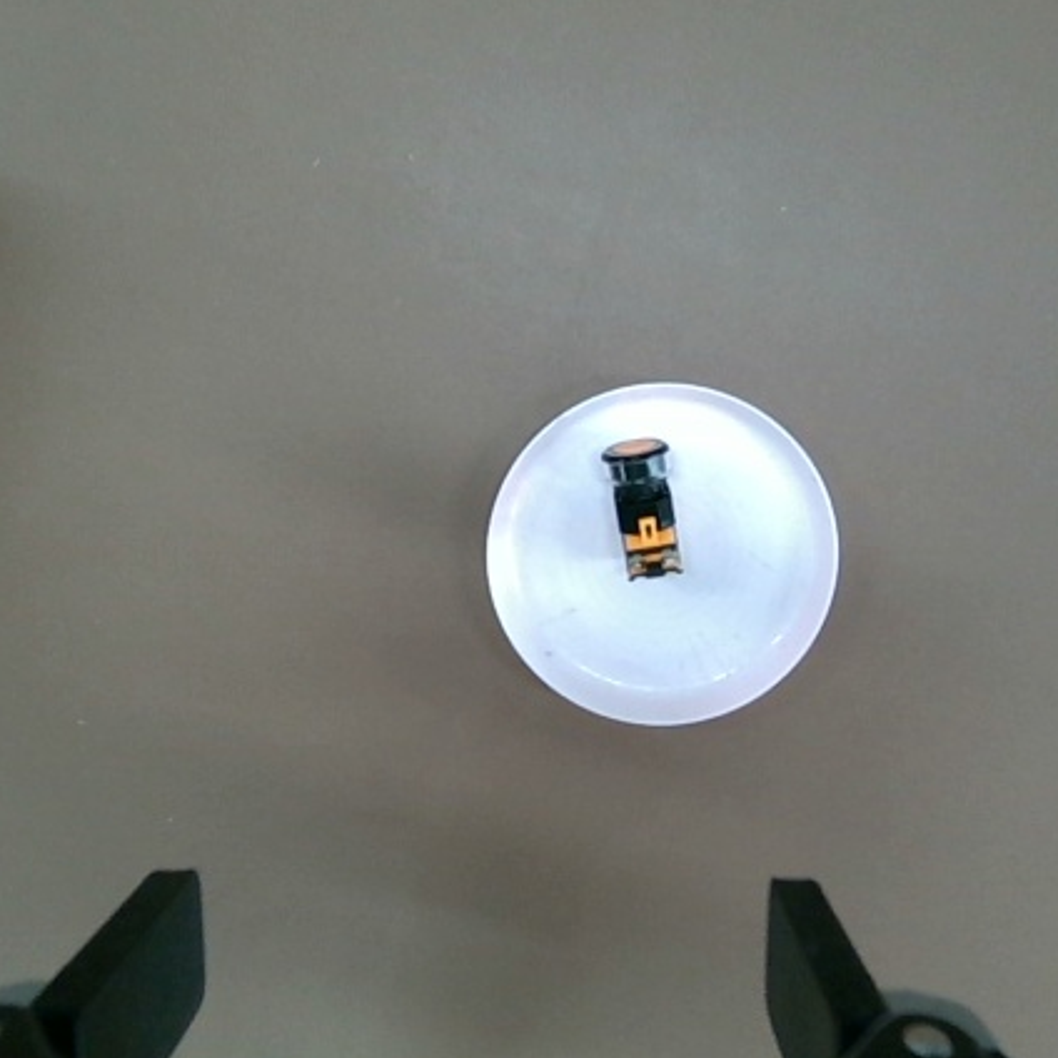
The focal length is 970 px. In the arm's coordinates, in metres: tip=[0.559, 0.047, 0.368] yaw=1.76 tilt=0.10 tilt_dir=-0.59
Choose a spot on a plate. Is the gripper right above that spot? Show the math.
Plate: at (727, 635)
Spot straight below the gripper: (576, 535)
Offset right in the image ~ 0.083 m
Offset up in the image ~ -0.056 m
Image right, in the arm's axes = (cos(yaw), sin(yaw)) = (cos(1.76), sin(1.76)) = (-0.188, 0.982)
Image up, in the arm's axes = (-sin(yaw), cos(yaw)) = (-0.982, -0.188)
Move = offset right * image right + offset up * image up = 0.083 * (-0.188, 0.982) + (-0.056) * (-0.982, -0.188) = (0.039, 0.092) m
Target = tip + move = (0.559, 0.047) + (0.039, 0.092) = (0.598, 0.139) m
Length of the move = sqrt(0.039**2 + 0.092**2) = 0.100 m
Lined up (within 0.02 m)? 0.100 >= 0.02, so no
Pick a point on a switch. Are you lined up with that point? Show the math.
Switch: at (645, 510)
Spot straight below the gripper: (576, 535)
Offset right in the image ~ 0.036 m
Offset up in the image ~ 0.019 m
Image right, in the arm's axes = (cos(yaw), sin(yaw)) = (cos(1.76), sin(1.76)) = (-0.188, 0.982)
Image up, in the arm's axes = (-sin(yaw), cos(yaw)) = (-0.982, -0.188)
Move = offset right * image right + offset up * image up = 0.036 * (-0.188, 0.982) + 0.019 * (-0.982, -0.188) = (-0.025, 0.032) m
Target = tip + move = (0.559, 0.047) + (-0.025, 0.032) = (0.534, 0.079) m
Length of the move = sqrt((-0.025)**2 + 0.032**2) = 0.041 m
Lined up (within 0.02 m)? 0.041 >= 0.02, so no
